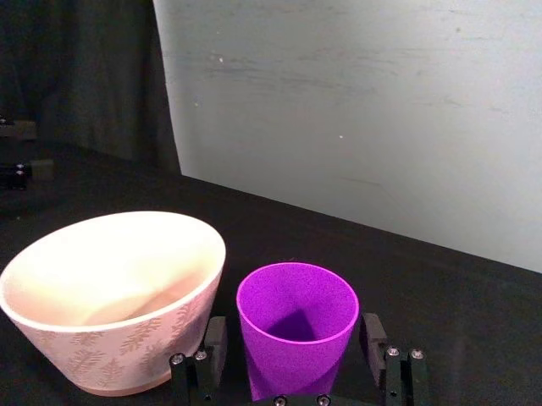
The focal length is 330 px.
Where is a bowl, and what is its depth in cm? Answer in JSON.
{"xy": [110, 295], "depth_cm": 26.3}
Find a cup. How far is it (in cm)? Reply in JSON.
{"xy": [298, 309], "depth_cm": 20.0}
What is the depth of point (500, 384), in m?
0.23
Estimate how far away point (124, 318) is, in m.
0.25
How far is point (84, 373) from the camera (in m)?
0.18
